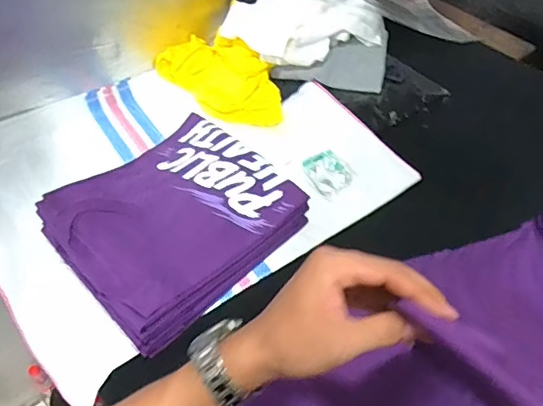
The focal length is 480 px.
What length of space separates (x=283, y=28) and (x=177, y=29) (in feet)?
0.920

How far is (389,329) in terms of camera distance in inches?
12.45

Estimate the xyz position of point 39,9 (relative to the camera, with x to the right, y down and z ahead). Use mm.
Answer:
(-419, -351, 864)

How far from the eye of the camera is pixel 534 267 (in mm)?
722

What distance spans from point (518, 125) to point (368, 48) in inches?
13.04

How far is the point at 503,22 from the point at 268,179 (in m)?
1.180

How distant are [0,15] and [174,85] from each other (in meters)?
0.332

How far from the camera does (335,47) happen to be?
97.8cm

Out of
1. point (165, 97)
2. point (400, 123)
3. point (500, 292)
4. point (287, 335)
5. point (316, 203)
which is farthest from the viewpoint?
point (165, 97)

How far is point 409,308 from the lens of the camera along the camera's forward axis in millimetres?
315

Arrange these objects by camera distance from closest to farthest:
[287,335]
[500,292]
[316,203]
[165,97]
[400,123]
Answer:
1. [287,335]
2. [500,292]
3. [316,203]
4. [400,123]
5. [165,97]

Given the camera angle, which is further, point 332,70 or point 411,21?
point 411,21

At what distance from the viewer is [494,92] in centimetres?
92.0

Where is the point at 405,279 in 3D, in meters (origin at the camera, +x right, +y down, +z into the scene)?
(0.092, 0.053, 0.330)

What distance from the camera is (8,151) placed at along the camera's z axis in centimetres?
87.4

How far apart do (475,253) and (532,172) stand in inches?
10.85

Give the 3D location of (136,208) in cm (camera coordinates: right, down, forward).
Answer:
(-20.7, 0.9, 73.1)

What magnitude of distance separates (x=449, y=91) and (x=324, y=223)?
386 mm

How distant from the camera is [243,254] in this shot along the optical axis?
71.8 centimetres

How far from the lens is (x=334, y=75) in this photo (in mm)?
963

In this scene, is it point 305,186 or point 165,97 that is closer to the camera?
point 305,186

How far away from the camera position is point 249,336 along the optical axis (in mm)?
331

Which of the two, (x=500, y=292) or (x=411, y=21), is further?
(x=411, y=21)
